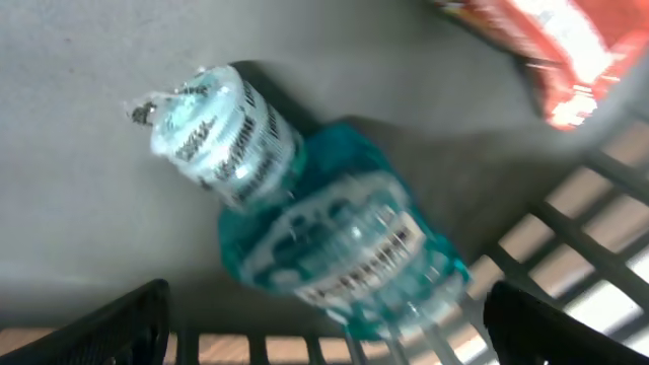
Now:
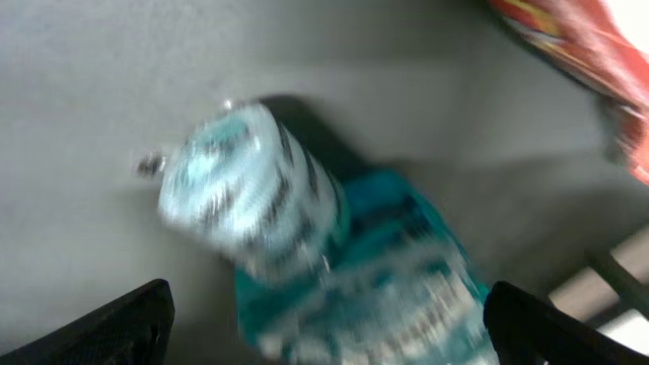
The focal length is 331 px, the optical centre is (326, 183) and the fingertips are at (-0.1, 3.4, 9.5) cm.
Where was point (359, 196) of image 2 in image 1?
[316, 145]
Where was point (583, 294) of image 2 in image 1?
[525, 237]
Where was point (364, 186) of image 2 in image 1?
[321, 138]
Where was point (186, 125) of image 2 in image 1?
[168, 86]
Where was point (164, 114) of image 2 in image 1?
[149, 78]
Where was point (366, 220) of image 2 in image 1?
[322, 163]
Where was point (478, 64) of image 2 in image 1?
[412, 36]
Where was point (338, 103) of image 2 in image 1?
[294, 69]
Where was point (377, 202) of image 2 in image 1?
[330, 147]
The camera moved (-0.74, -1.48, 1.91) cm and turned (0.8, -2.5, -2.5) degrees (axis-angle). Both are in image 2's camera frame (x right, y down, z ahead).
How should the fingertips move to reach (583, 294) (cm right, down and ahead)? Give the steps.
Same point in image 1: (525, 237)
Lens distortion: small
Without the rotation = (525, 237) rotated by (-0.8, 2.5, 2.5) degrees = (543, 253)
Shift in y = 253 - 294 = -41 px
Pixels from centre = 253 - 183 = 70 px
Depth = (focal length * move down - pixels from centre * move ahead) / shift = (331 * (-1.48) - 70 * 1.91) / (-41) = (-489.88 - 133.7) / (-41) = -623.58 / (-41) = 15.2 cm
Right of the camera ~ 12.0 cm
Down from the camera ~ 5.2 cm
Offset = (right, down, depth) - fingertips = (12.0, 5.2, 15.2) - (-0.1, 3.4, 9.5) = (12.1, 1.8, 5.7) cm
Between the fingers? no
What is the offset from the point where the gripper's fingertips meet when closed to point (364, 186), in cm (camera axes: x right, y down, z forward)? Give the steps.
Same point in image 1: (321, 138)
Lens distortion: small
Without the rotation = (321, 138) rotated by (-0.8, 2.5, 2.5) degrees = (337, 143)
Shift in y = 143 - 186 = -43 px
Pixels from centre = 143 - 183 = -40 px
Depth = (focal length * move down - pixels from centre * move ahead) / shift = (331 * (-1.48) - (-40) * 1.91) / (-43) = (-489.88 - (-76.4)) / (-43) = -413.48 / (-43) = 9.6 cm
Right of the camera = (x - centre x) * depth / focal length = (364 - 326) * 9.6 / 331 = 1.1 cm
Down from the camera = (y - centre y) * depth / focal length = (186 - 183) * 9.6 / 331 = 0.1 cm
Offset = (right, down, depth) - fingertips = (1.1, 0.1, 9.6) - (-0.1, 3.4, 9.5) = (1.2, -3.3, 0.1) cm
Between the fingers? no
